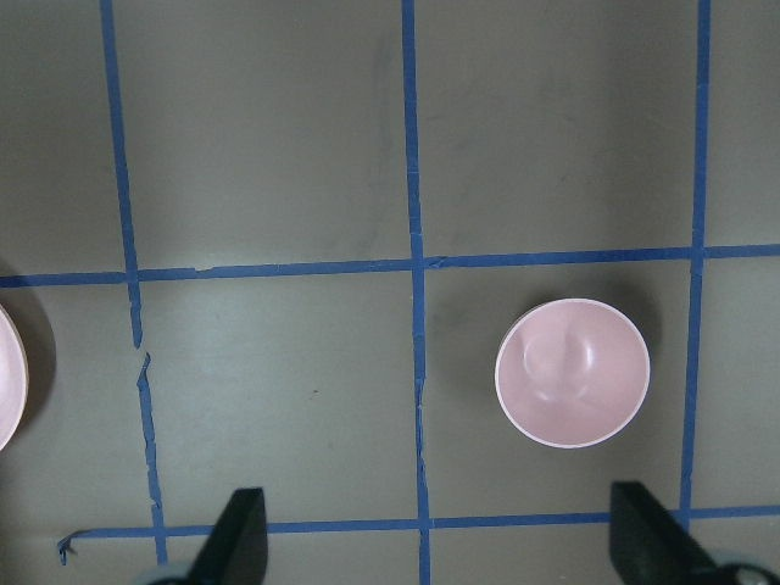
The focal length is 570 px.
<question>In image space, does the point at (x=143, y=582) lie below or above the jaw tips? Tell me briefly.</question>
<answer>The point at (x=143, y=582) appears below the jaw tips in the picture.</answer>
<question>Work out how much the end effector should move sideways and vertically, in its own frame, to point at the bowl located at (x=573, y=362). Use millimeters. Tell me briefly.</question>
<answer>The gripper should go 139 millimeters right and 34 millimeters down.</answer>
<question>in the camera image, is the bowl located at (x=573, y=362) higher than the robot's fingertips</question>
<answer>Yes.</answer>
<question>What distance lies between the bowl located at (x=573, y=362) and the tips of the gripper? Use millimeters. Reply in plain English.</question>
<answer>Straight-line range from the fingertips to the bowl located at (x=573, y=362): 353 millimeters.</answer>
